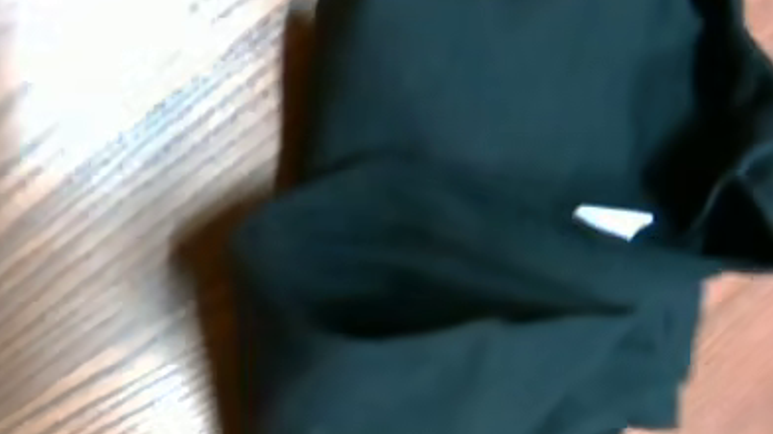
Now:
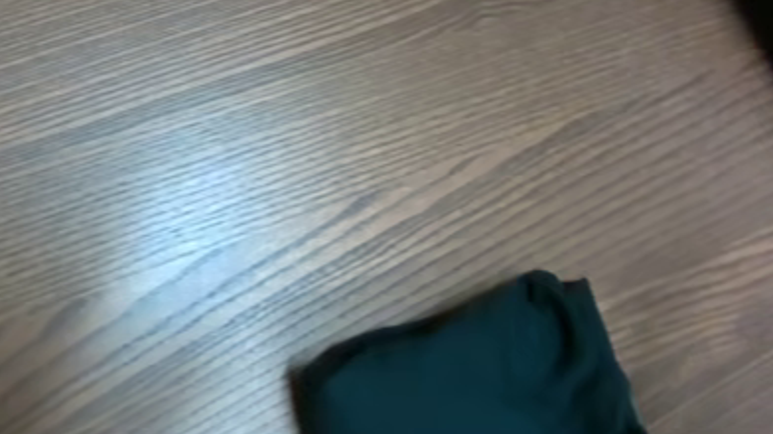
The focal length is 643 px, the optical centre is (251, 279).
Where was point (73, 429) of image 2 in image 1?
[18, 251]
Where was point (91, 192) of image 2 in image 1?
out of view
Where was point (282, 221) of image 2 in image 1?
out of view
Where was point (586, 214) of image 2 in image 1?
out of view
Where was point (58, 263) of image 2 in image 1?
out of view
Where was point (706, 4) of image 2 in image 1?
out of view
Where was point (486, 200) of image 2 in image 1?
out of view
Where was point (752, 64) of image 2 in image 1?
out of view
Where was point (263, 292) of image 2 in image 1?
out of view
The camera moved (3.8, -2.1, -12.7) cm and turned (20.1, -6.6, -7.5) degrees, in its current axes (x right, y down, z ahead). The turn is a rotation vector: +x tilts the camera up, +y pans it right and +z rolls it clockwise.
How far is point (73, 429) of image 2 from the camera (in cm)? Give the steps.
Match in image 1: (18, 251)
Lens distortion: small
With the camera's turn undone = (18, 251) rotated by (-20.1, 6.6, 7.5) degrees = (83, 453)
Disparity in y = 453 − 429 = 24 px
Pixels from centre = 453 − 279 = 174 px
Depth = (focal length × move down − pixels from centre × move ahead) / disparity = (643 × (-2.1) − 174 × (-12.7)) / 24 = (-1350.3 − (-2209.8)) / 24 = 859.5 / 24 = 35.8 cm
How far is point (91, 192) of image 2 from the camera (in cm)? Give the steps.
Match in image 1: out of view, so can't triangulate
Depth ≈ 36.3 cm
